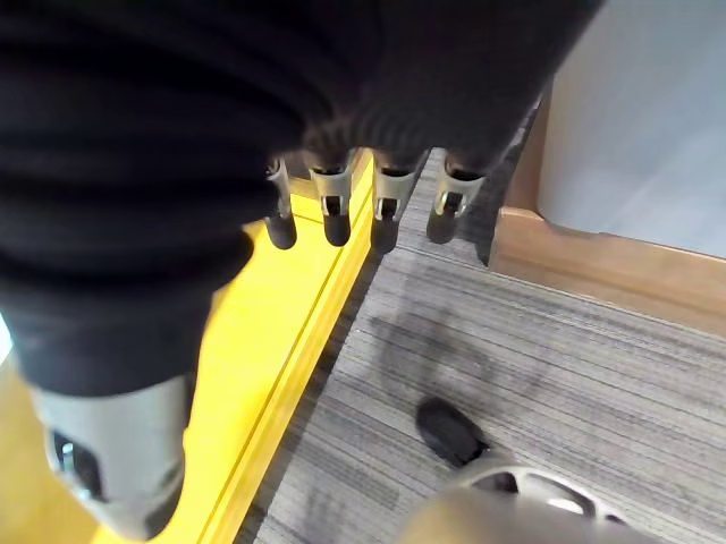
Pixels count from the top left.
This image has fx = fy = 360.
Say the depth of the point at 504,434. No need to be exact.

52 centimeters

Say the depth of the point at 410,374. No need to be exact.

58 centimeters

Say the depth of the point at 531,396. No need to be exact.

52 centimeters

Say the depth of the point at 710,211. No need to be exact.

31 centimeters

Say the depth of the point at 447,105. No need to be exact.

8 centimeters

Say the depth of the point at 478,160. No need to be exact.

11 centimeters

